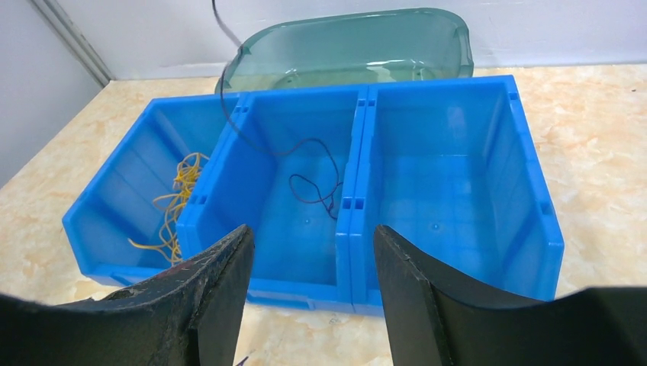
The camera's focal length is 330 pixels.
Question: How much larger is the depth of the teal translucent tray at (358,46) than that of pixel (631,129)? Roughly is fine.
Answer: 17 cm

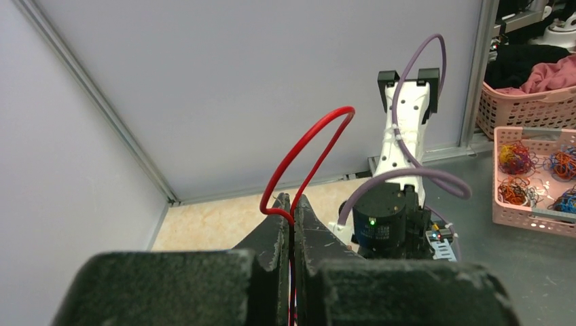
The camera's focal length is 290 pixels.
Question: How much larger is the depth of pixel (284,189) than that of pixel (106,64)? Roughly is fine.
Answer: 20 cm

